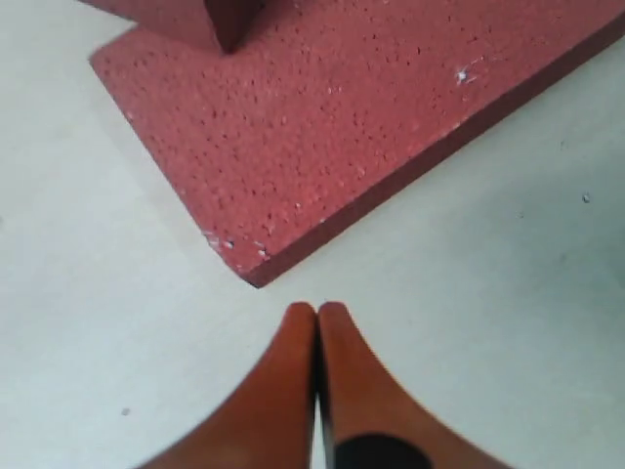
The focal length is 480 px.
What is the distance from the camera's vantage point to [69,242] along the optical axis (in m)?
0.24

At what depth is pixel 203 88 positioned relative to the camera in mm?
193

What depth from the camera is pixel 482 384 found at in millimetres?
216

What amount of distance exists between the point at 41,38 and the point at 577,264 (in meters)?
0.29

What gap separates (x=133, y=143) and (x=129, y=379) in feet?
0.38

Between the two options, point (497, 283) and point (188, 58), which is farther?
point (497, 283)

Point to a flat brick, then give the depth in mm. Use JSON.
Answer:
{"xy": [342, 128], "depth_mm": 186}

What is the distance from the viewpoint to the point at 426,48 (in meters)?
0.19

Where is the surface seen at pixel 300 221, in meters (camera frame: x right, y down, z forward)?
(-0.004, 0.003, 0.180)

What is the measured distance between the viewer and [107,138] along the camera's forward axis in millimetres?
247

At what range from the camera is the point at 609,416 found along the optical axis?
0.694ft

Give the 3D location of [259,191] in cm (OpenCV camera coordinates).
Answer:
(-2.0, -0.8, 18.2)

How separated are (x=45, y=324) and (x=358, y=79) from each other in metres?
0.18

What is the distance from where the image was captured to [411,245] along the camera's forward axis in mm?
231

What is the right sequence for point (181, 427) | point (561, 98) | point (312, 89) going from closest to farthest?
1. point (312, 89)
2. point (181, 427)
3. point (561, 98)

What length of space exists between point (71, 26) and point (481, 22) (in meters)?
0.21

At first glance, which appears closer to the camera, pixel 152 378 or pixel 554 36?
pixel 554 36

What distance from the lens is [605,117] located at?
9.55 inches
